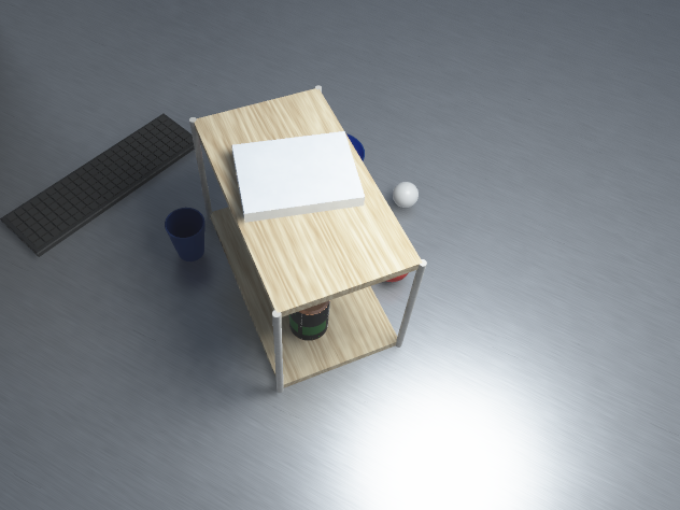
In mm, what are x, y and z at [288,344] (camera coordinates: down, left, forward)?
(168, 96, 1221)

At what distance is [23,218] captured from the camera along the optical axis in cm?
134.5

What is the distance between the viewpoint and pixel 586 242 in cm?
141.6

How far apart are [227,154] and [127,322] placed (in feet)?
1.280

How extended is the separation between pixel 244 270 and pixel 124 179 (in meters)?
0.359

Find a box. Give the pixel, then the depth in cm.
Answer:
[296,176], 106.7 cm

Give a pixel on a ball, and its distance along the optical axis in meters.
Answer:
(405, 194), 1.397 meters

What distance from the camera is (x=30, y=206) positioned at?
1.364m

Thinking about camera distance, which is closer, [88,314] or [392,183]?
[88,314]

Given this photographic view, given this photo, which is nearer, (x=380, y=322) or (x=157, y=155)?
(x=380, y=322)

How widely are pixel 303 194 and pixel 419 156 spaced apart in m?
0.556

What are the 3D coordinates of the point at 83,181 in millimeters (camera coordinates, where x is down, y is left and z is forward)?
(-159, 555, 1409)

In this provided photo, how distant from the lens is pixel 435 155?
1.535 meters

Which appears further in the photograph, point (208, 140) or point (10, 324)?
point (10, 324)

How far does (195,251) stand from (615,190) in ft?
3.142

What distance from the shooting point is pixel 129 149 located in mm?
1469

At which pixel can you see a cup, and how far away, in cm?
(185, 228), 132.6 cm

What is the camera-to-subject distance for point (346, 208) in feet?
3.503

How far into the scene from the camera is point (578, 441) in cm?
116.5

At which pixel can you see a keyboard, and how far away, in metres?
[98, 184], 1.407 metres

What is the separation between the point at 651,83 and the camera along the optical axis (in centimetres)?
172.5
